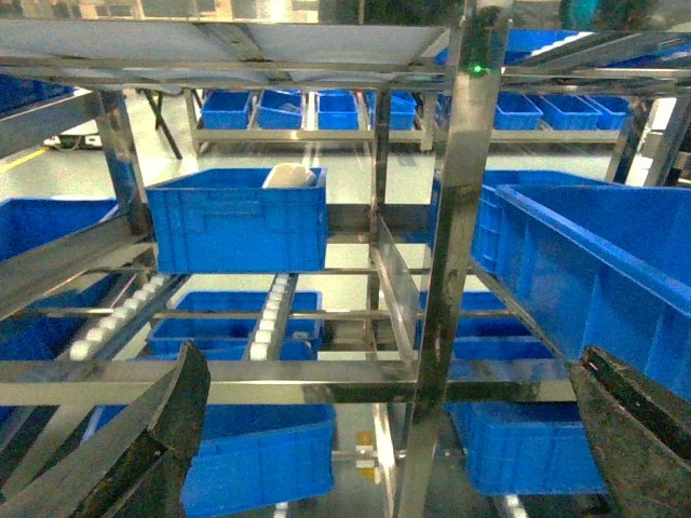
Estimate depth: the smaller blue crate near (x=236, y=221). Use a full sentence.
In this image, the depth of the smaller blue crate near (x=236, y=221) is roughly 784 millimetres.
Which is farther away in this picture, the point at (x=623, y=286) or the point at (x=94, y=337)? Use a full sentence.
Comparing the point at (x=623, y=286) with the point at (x=94, y=337), the object at greater depth is the point at (x=94, y=337).
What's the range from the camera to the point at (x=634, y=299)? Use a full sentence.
The distance between the camera and the point at (x=634, y=299) comes out to 404 millimetres.
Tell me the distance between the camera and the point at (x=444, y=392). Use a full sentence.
The camera is separated from the point at (x=444, y=392) by 532 millimetres.
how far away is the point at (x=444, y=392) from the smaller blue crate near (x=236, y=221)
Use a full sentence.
Measured point to point, the smaller blue crate near (x=236, y=221) and the point at (x=444, y=392) are 473 millimetres apart.
